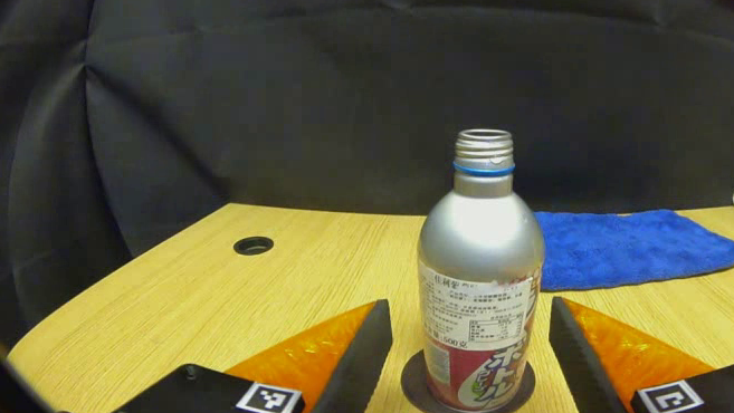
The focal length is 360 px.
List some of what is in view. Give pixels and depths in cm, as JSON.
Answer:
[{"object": "dark round coaster", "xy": [429, 402], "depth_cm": 20.0}]

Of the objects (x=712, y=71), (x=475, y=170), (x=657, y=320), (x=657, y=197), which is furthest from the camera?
(x=657, y=197)

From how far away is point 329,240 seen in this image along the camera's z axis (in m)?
0.449

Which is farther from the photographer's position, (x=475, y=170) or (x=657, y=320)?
(x=657, y=320)

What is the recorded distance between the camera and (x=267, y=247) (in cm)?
43.7

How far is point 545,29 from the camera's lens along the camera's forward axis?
13.39 inches

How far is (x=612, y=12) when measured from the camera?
0.299 metres

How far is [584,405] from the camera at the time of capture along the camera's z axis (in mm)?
90

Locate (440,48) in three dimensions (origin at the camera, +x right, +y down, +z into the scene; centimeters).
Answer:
(8.3, -22.0, 39.3)

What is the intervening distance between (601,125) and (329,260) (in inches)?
15.46

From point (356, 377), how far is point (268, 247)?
1.106 feet

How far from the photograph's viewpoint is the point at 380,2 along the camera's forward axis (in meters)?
0.385

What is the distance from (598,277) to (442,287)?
240 mm

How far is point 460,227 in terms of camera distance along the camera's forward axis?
5.51 inches

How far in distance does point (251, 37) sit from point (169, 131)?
0.252 meters

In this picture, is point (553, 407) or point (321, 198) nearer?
point (553, 407)

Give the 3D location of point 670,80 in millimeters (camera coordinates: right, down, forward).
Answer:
(394, -182, 315)

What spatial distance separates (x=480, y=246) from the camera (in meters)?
0.135
